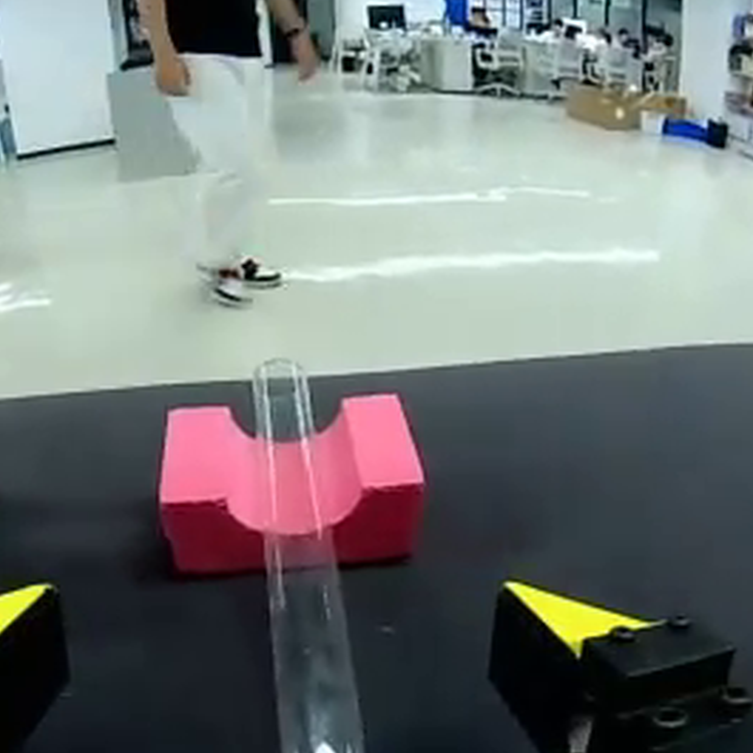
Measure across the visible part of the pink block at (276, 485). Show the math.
True size ≈ 7.9 cm
Edges: (159, 494), (423, 475)
Size in pixels = sqrt((423 - 159)^2 + (494 - 475)^2) = 265 px
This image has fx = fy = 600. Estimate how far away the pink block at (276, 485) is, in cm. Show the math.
Distance = focal length * true size / size in pixels = 600 * 7.9 / 265 = 17.9 cm
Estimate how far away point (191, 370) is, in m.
1.764
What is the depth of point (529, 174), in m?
3.425
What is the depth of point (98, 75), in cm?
415.5
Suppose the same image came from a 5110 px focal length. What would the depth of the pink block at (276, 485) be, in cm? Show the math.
Distance = focal length * true size / size in pixels = 5110 * 7.9 / 265 = 152.3 cm
